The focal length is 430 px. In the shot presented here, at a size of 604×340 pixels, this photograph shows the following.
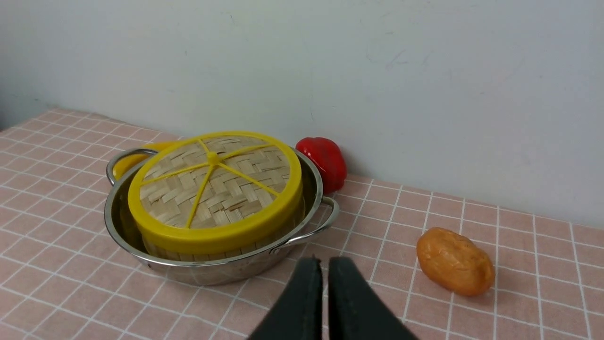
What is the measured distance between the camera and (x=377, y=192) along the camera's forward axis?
2.255 feet

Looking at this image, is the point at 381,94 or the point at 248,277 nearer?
the point at 248,277

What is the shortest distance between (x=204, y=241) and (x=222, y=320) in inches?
3.72

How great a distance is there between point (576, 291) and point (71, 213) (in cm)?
70.8

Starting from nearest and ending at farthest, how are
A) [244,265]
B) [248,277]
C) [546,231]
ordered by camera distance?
[244,265]
[248,277]
[546,231]

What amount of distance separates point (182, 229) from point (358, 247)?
234 millimetres

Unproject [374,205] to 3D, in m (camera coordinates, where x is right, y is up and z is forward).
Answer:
(0.098, -0.043, 0.659)

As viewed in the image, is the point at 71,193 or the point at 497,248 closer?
the point at 497,248

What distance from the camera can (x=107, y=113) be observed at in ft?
3.015

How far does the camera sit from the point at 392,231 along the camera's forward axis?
60.9 centimetres

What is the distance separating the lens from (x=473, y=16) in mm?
535

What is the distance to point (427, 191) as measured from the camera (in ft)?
2.263

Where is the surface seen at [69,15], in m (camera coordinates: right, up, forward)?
(-0.455, 0.306, 0.808)

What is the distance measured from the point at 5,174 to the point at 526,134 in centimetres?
85.9

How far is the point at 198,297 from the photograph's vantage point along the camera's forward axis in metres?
0.521

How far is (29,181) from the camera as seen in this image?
0.746 metres

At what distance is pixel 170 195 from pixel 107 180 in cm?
27.3

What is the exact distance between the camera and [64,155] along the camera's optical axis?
2.677 feet

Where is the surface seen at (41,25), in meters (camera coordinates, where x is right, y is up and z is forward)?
(-0.536, 0.303, 0.853)

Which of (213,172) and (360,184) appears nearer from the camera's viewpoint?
(213,172)

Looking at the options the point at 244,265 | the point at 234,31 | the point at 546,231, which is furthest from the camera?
the point at 234,31

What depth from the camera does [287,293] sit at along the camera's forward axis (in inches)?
3.72

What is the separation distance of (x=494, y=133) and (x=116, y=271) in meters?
0.547
